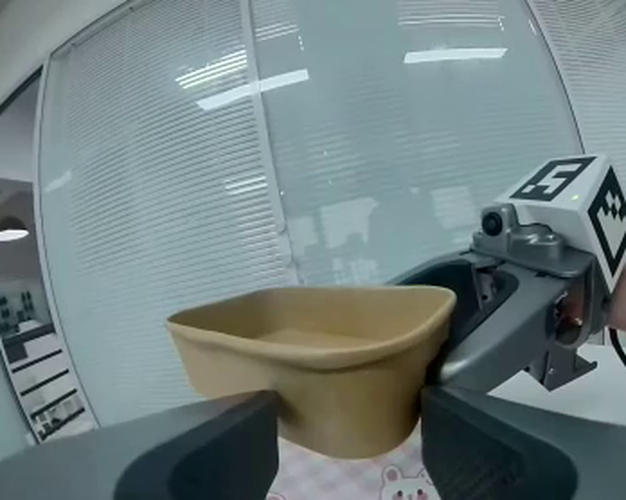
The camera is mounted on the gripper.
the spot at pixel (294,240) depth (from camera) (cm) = 82.6
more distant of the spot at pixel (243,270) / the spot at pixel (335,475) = spot at pixel (243,270)
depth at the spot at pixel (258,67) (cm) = 82.4
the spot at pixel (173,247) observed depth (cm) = 89.7
